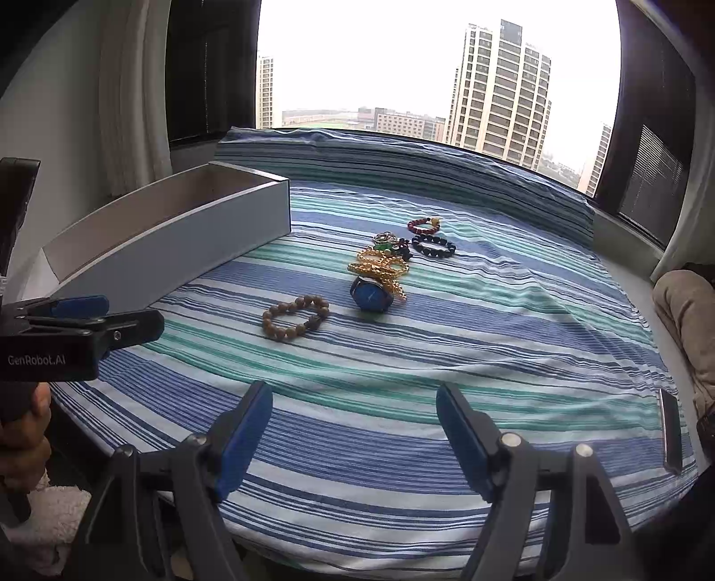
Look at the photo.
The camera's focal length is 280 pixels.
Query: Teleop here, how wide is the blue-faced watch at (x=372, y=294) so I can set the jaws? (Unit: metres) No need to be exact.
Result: Roughly 0.04 m.
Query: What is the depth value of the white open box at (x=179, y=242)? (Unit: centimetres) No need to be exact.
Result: Roughly 31 cm.
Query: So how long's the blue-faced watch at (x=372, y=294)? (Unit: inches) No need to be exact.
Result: Roughly 2 in.
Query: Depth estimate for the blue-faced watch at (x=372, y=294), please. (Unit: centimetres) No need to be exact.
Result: Roughly 32 cm.
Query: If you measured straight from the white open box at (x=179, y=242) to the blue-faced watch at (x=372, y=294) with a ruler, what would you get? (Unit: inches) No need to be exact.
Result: Roughly 10 in.
